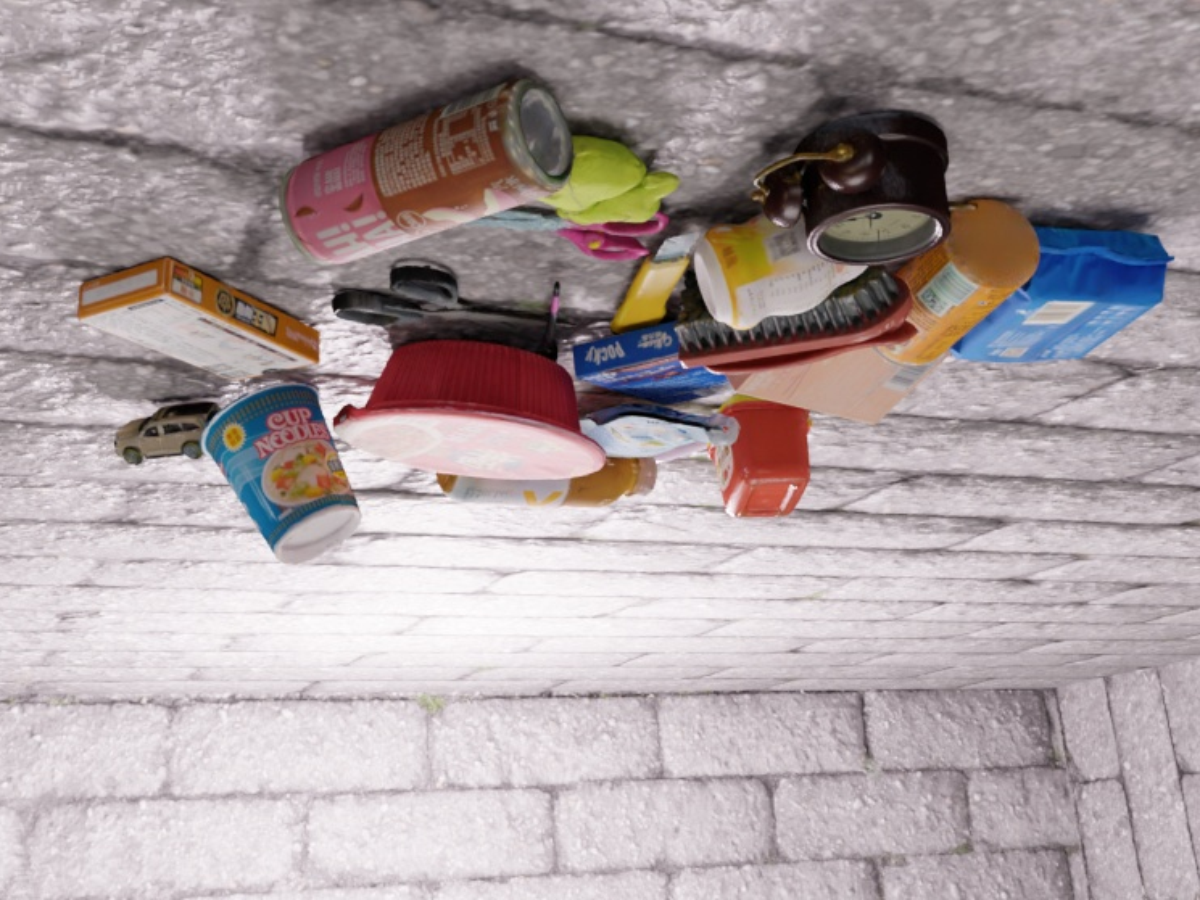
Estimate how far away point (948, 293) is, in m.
0.888
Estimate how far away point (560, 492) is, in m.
1.213
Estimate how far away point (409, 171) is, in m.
0.708
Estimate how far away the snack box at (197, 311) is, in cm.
95.5
